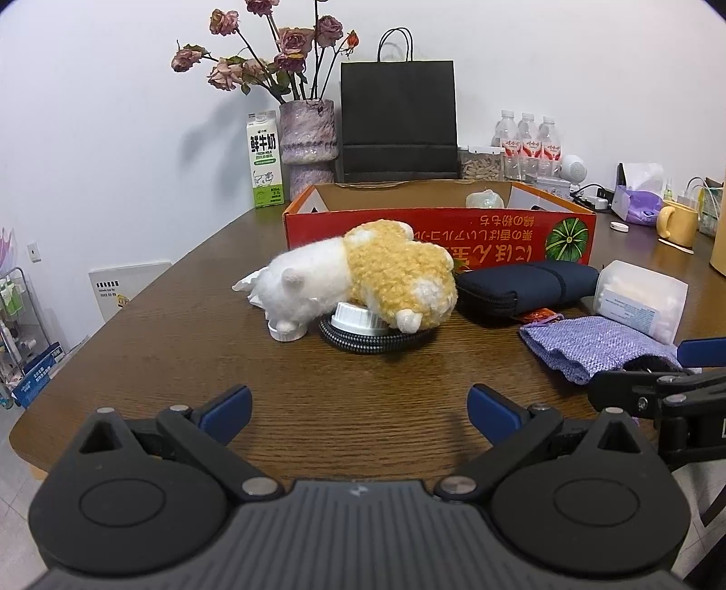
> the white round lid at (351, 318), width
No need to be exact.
18 mm
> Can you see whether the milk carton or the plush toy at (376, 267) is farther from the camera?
The milk carton
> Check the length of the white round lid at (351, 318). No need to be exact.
38 mm
